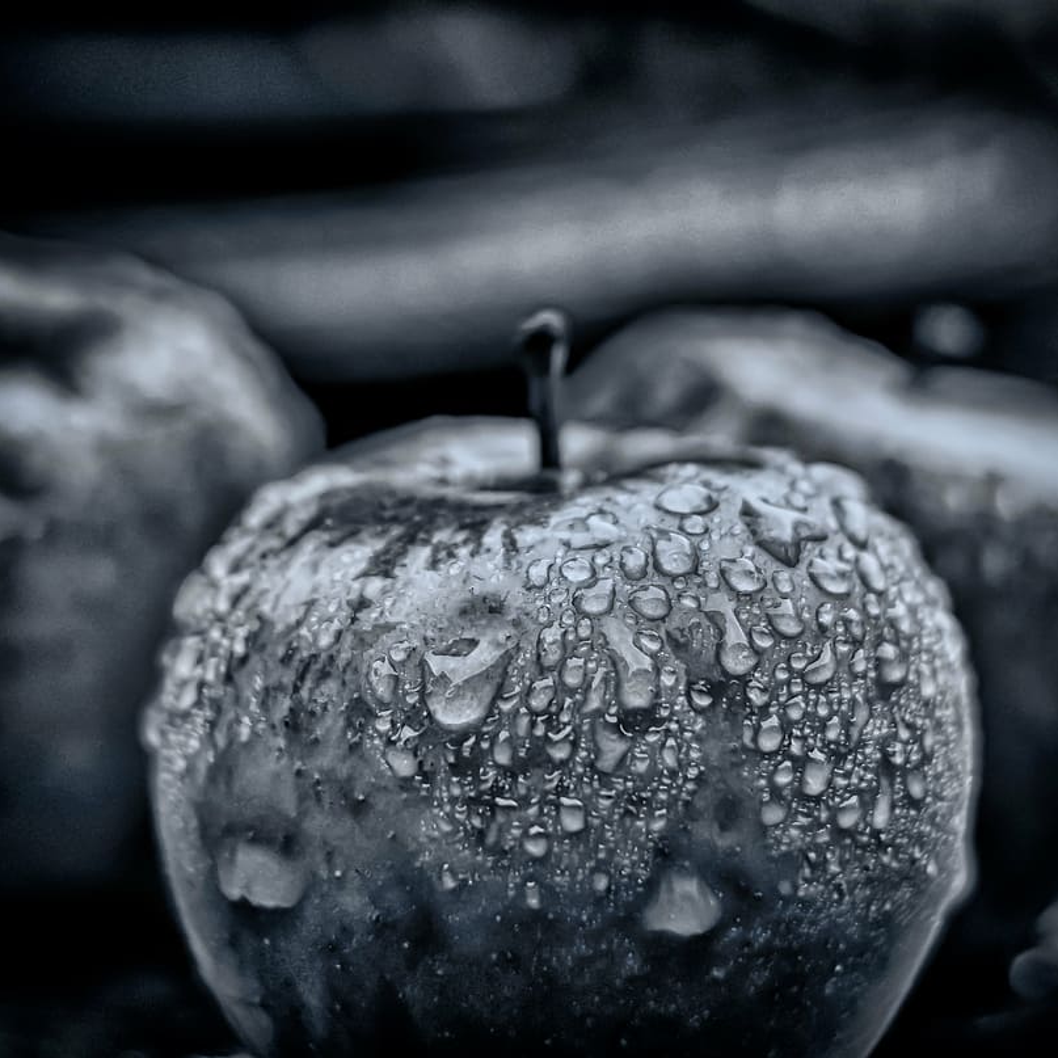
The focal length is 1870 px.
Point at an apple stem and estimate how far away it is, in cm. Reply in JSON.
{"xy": [544, 375], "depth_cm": 18.2}
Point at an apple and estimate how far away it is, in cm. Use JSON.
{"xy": [564, 747], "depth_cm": 15.6}
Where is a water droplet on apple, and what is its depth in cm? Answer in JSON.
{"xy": [466, 679], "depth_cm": 15.8}
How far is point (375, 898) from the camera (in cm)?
15.9
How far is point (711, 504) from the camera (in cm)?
16.8
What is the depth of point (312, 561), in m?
0.169
